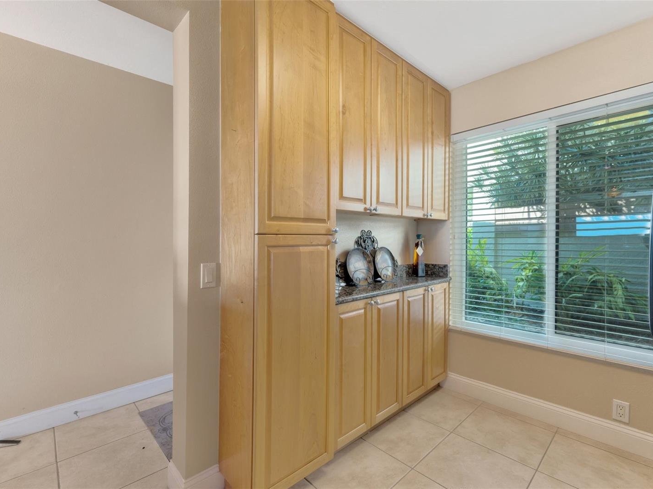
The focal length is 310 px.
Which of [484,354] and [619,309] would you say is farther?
[484,354]

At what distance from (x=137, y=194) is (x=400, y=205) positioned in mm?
2183

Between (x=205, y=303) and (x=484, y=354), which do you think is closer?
(x=205, y=303)

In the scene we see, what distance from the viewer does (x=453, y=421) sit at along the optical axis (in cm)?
226

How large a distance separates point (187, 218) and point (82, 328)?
1633 mm

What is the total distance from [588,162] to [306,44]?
205 centimetres

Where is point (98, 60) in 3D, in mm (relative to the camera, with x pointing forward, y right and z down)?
(2427, -1758, -1419)

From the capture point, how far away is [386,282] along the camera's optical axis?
2422mm

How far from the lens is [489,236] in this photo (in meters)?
2.61

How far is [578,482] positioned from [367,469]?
112cm

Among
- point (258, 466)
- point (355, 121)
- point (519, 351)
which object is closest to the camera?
point (258, 466)

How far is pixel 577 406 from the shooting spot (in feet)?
6.99

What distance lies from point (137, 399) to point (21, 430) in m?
0.70

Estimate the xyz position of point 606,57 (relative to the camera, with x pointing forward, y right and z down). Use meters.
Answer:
(2.05, 1.83, -1.22)

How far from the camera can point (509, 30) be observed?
6.55ft

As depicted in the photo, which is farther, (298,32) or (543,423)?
(543,423)

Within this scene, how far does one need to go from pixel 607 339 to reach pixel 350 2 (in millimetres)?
2651

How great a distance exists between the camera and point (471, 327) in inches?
105

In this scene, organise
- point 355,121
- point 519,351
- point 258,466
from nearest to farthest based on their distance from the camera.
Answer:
point 258,466 → point 355,121 → point 519,351

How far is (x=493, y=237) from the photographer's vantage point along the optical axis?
102 inches

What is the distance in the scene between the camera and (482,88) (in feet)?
8.58

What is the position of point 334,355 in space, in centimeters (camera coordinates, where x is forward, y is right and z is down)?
(169, 4, 60)

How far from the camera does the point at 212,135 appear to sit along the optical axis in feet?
5.35
